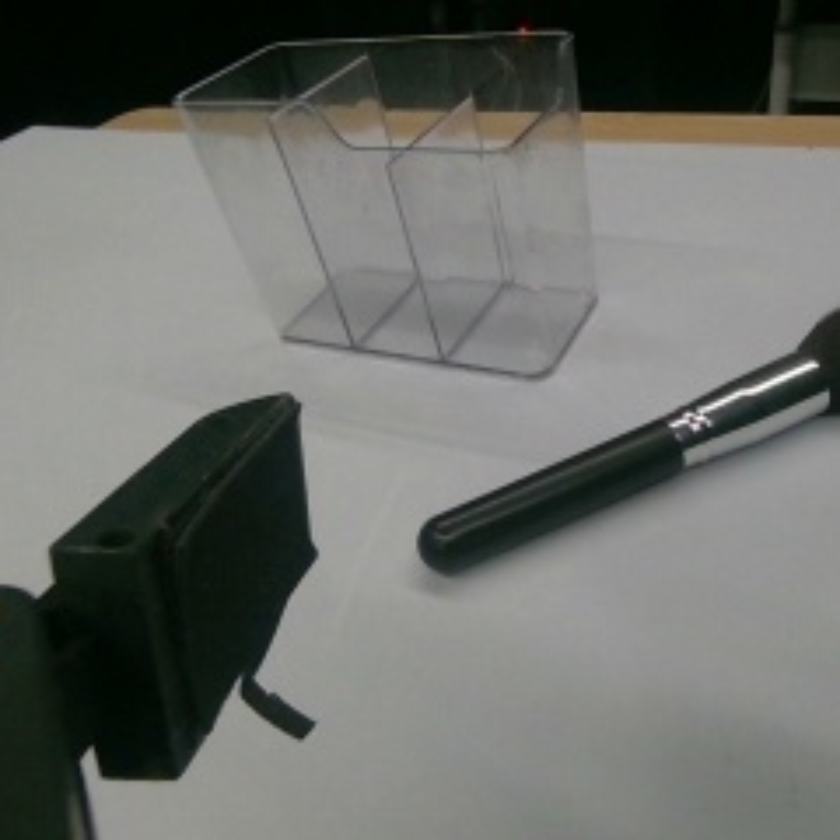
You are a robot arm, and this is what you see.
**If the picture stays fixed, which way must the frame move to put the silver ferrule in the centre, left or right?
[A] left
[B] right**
[B] right

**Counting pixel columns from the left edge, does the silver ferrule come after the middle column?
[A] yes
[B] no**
[A] yes

